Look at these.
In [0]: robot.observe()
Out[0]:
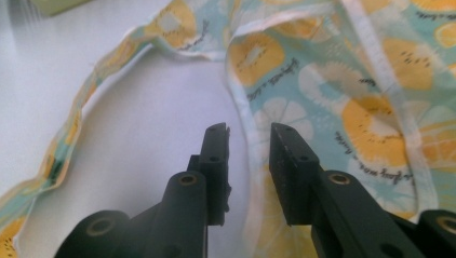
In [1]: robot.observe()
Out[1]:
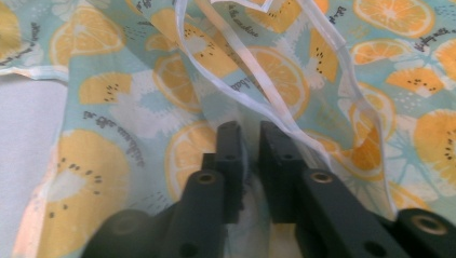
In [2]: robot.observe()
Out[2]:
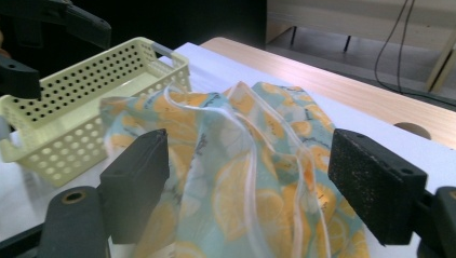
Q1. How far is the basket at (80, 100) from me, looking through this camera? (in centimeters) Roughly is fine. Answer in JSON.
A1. {"value_cm": 49}

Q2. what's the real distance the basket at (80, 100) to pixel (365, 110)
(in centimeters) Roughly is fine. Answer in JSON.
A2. {"value_cm": 55}

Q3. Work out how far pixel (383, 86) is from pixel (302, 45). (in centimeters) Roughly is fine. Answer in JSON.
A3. {"value_cm": 74}

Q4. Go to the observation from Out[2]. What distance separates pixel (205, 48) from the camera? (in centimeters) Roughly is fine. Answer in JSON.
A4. {"value_cm": 66}

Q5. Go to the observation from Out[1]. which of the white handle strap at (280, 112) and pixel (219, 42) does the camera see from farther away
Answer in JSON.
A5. {"value": "pixel (219, 42)"}

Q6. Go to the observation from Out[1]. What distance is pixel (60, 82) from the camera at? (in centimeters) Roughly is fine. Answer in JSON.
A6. {"value_cm": 13}

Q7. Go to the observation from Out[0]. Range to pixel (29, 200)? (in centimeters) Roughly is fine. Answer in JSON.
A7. {"value_cm": 14}

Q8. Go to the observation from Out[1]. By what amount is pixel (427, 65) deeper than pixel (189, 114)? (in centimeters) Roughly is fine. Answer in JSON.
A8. {"value_cm": 4}

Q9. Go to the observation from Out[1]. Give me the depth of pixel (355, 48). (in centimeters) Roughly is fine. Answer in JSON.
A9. {"value_cm": 15}

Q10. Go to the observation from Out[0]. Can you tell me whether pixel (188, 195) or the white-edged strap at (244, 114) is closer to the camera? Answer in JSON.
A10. {"value": "pixel (188, 195)"}

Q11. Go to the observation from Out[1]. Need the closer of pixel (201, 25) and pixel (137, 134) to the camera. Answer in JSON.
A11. {"value": "pixel (137, 134)"}

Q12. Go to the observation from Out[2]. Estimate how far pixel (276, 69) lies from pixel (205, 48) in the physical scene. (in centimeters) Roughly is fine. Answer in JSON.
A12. {"value_cm": 24}

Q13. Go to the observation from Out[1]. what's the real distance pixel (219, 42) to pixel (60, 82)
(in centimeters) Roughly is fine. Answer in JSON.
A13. {"value_cm": 9}

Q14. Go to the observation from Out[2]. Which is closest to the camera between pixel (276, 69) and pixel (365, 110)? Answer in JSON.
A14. {"value": "pixel (365, 110)"}

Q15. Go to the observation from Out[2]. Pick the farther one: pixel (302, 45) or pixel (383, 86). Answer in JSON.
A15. {"value": "pixel (302, 45)"}

